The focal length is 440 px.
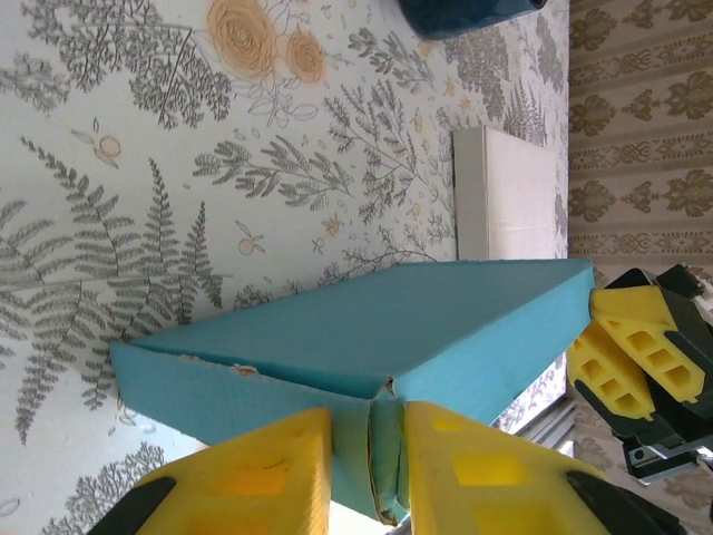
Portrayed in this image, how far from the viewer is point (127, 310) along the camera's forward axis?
17.3cm

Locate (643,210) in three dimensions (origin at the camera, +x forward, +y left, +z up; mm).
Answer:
(660, -434, 89)

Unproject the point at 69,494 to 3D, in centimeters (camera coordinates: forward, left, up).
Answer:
(15.8, 10.7, -8.3)

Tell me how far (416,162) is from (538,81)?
33.9 centimetres

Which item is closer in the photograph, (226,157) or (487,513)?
(487,513)

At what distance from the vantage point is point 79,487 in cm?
16.0

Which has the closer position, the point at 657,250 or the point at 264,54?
the point at 264,54

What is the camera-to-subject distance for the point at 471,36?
41.0cm

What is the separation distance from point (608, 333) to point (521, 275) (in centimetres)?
5.7

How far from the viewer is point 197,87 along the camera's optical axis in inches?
7.69

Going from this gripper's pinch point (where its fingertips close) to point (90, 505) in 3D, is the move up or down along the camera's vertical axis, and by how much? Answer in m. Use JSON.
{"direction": "down", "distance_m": 0.056}

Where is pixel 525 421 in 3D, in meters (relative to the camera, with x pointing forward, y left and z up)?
(0.538, -0.206, -0.192)

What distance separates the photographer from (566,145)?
669mm

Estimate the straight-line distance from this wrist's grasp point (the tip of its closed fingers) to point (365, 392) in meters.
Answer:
0.008

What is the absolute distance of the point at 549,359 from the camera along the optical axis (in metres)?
0.18

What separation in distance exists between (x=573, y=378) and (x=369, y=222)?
15.4 cm

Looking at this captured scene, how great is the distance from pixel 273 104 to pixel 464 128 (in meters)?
0.23

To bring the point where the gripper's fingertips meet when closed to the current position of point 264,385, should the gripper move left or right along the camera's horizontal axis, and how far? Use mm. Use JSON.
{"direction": "left", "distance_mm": 26}

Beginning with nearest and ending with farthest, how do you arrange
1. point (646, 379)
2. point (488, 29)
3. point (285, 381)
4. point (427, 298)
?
point (285, 381), point (427, 298), point (646, 379), point (488, 29)

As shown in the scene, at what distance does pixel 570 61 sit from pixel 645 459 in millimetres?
695

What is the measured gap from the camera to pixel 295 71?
24.0 cm

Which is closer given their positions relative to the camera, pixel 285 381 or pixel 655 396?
pixel 285 381

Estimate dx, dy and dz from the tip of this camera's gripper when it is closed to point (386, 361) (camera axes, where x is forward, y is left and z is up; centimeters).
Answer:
(1.4, -0.5, 1.1)

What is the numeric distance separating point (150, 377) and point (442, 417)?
11.2cm

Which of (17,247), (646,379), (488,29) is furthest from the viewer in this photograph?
(488,29)

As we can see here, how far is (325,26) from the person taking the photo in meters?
0.26

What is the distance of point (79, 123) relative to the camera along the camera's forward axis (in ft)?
0.52
